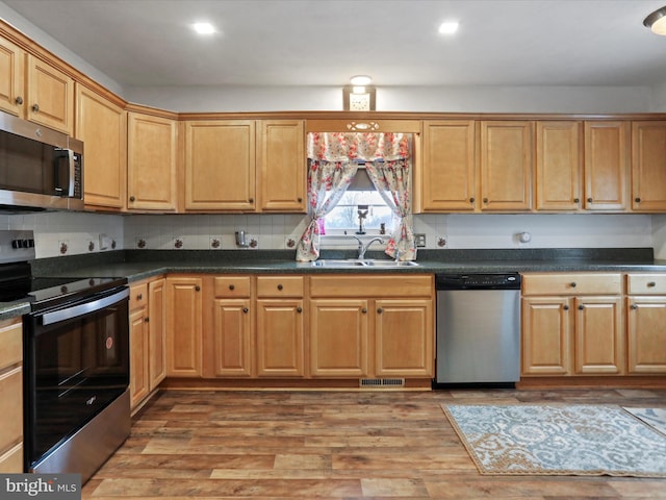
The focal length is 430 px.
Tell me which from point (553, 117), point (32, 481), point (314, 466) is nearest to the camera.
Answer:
point (32, 481)

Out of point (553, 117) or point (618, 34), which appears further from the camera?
point (553, 117)

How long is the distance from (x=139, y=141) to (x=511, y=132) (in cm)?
291

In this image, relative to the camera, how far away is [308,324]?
3.18 meters

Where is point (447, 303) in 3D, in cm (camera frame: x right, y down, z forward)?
(85, 40, 316)

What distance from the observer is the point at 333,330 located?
3.18 meters

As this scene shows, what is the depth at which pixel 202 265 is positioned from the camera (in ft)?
11.1

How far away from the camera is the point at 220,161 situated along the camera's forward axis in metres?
3.45

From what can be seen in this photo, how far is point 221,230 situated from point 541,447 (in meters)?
2.87

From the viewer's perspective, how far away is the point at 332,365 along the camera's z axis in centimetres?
318

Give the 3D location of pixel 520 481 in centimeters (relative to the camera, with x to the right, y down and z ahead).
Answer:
(88, 109, 201)

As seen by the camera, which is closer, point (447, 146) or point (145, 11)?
point (145, 11)

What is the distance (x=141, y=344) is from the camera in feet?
9.08

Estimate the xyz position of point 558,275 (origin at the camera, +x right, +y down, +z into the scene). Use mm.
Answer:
(1684, 191, 3197)

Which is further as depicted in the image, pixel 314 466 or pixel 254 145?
pixel 254 145

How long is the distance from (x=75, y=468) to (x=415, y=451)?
5.41ft

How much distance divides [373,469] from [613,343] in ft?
7.31

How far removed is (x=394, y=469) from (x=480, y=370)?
1330 millimetres

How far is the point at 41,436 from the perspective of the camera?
172 centimetres

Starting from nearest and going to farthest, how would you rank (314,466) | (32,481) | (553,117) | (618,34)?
(32,481) → (314,466) → (618,34) → (553,117)

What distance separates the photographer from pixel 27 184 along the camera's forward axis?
1982 mm

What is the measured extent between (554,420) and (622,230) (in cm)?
207

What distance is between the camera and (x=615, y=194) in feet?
11.4
